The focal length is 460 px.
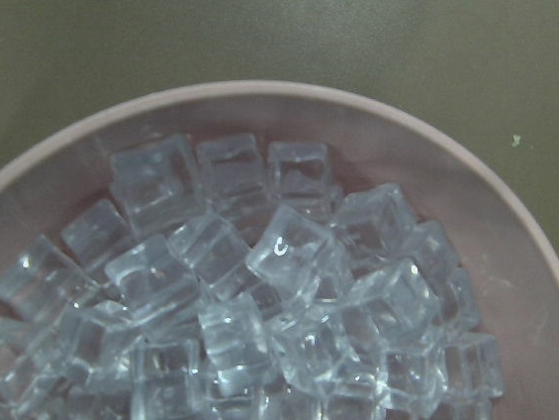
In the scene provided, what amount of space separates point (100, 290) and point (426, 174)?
11.9 cm

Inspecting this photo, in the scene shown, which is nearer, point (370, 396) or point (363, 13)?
point (370, 396)

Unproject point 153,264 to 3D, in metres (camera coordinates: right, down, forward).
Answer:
(-0.042, 0.018, 0.152)

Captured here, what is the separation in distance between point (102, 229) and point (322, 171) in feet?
0.25

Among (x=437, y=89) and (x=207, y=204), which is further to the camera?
(x=437, y=89)

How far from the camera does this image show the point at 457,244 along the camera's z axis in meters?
0.17

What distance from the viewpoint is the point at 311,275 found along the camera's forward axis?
0.16 meters

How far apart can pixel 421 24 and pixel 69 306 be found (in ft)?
0.67

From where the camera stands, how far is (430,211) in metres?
0.17

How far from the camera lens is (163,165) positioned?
0.15m

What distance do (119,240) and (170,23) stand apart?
4.29 inches

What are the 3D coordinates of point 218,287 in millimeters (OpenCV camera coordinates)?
(-21, 27, 157)

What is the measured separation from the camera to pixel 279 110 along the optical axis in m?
0.15

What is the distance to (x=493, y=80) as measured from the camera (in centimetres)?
24.0

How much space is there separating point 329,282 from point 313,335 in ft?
0.06

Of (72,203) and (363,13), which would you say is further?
(363,13)

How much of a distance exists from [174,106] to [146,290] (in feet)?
0.20

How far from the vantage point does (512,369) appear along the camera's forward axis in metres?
0.17

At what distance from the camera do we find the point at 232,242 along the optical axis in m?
0.16

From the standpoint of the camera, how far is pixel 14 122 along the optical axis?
194 mm

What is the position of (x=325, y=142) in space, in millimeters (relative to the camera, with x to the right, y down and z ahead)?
(16, -24, 159)
